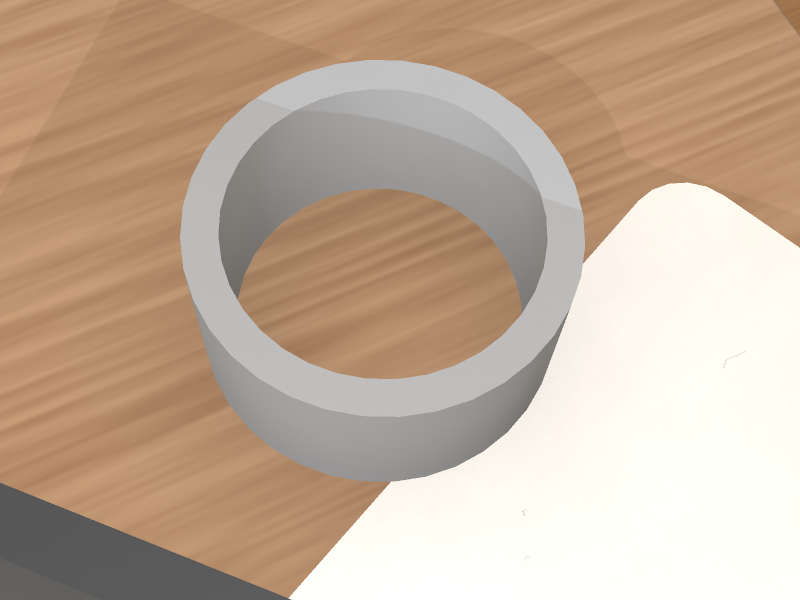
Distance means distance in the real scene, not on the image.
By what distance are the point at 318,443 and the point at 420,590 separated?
45mm

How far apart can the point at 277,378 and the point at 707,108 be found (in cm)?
16.5

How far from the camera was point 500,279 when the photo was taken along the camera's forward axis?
0.334 metres

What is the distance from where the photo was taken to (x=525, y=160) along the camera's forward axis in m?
0.293

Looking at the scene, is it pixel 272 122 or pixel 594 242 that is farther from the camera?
pixel 594 242

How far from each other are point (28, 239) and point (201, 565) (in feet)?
0.740

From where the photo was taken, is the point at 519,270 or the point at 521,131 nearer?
the point at 521,131

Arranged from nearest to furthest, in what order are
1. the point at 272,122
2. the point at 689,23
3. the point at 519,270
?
1. the point at 272,122
2. the point at 519,270
3. the point at 689,23

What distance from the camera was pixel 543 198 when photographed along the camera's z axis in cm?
28.9

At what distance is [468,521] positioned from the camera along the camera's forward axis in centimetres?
30.5

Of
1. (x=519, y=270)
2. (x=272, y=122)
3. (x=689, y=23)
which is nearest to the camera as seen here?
(x=272, y=122)

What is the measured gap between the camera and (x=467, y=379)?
26.9cm

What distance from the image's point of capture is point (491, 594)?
0.297 metres

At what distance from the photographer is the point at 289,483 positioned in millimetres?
308

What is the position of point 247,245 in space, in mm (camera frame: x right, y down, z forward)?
(-40, -14, 324)

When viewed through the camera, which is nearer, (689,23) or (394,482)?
(394,482)

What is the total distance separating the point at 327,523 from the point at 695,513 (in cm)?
9.2

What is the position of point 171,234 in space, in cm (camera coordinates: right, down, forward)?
(-6.2, -1.8, 33.6)

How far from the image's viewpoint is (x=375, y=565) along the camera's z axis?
0.982 feet

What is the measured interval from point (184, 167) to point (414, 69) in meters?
0.079

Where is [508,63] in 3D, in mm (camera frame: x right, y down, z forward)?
(32, -70, 364)

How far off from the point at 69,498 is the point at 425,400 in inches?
3.89

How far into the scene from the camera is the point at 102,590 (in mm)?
127
